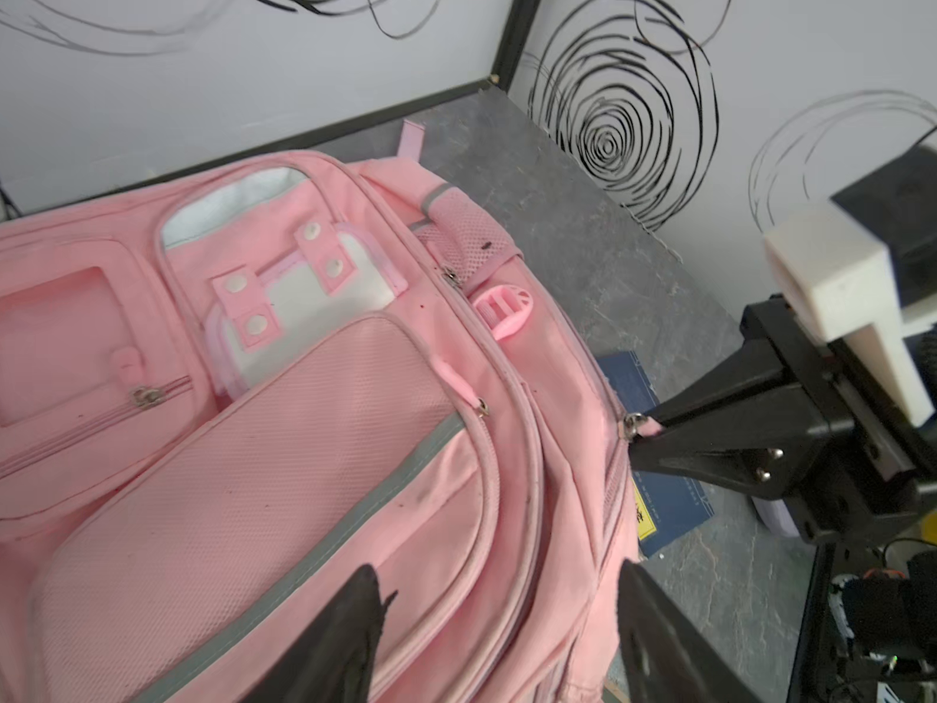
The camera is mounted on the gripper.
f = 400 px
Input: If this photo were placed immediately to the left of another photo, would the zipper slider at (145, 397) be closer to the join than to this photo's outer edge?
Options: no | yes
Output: no
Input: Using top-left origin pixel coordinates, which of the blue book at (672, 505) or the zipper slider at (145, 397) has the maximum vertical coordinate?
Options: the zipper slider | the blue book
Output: the blue book
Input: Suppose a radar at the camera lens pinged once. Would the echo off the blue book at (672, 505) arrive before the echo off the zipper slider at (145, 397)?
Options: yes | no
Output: no
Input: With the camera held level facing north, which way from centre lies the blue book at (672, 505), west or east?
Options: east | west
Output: east
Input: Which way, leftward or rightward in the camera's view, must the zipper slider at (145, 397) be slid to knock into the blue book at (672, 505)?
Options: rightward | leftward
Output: rightward
